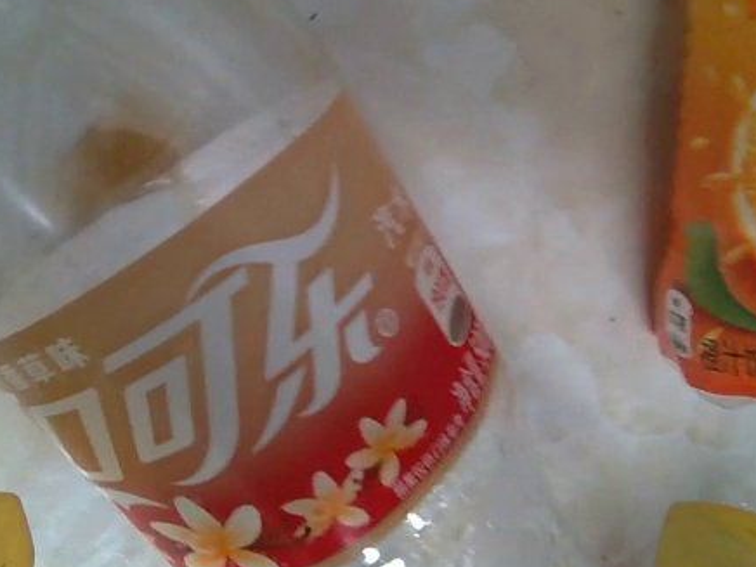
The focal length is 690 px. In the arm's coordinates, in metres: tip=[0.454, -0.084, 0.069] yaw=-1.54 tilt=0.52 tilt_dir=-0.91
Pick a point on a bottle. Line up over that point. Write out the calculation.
Bottle: at (302, 449)
Going straight down, the gripper lands at: (344, 532)
Offset right in the picture ≈ -0.010 m
Offset up in the picture ≈ 0.017 m
Picture right, in the arm's axes = (cos(yaw), sin(yaw)) = (cos(-1.54), sin(-1.54)) = (0.031, -1.000)
Picture up, in the arm's axes = (-sin(yaw), cos(yaw)) = (1.000, 0.031)
Move = offset right * picture right + offset up * picture up = -0.010 * (0.031, -1.000) + 0.017 * (1.000, 0.031) = (0.017, 0.011) m
Goal = tip + move = (0.454, -0.084) + (0.017, 0.011) = (0.471, -0.073) m
Distance to move = sqrt(0.017^2 + 0.011^2) = 0.02025 m
Already lined up (within 0.02 m)? 0.02025 >= 0.02, so no
